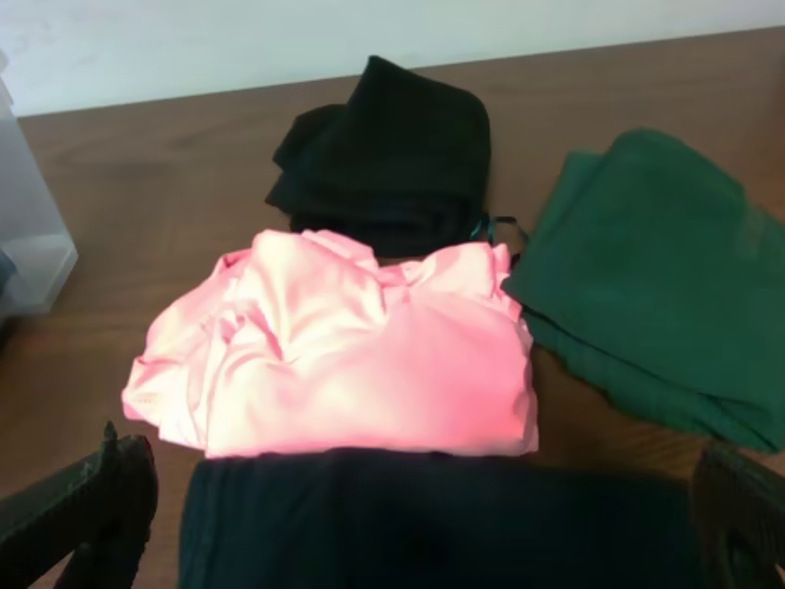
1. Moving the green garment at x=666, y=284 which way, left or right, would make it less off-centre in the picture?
Left.
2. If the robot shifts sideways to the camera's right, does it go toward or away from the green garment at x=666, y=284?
Toward.
